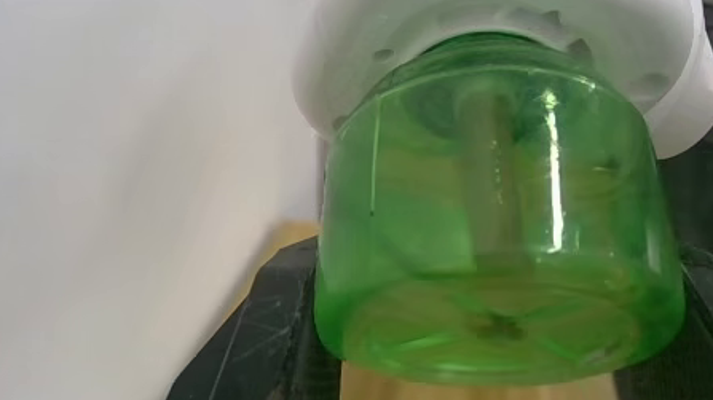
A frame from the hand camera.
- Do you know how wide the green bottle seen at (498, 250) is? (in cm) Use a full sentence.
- For the green bottle seen at (498, 250), the width is 3.8 centimeters.
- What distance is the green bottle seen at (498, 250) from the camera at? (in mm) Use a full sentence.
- Relative to the camera, the green bottle seen at (498, 250) sits at a depth of 60 millimeters.
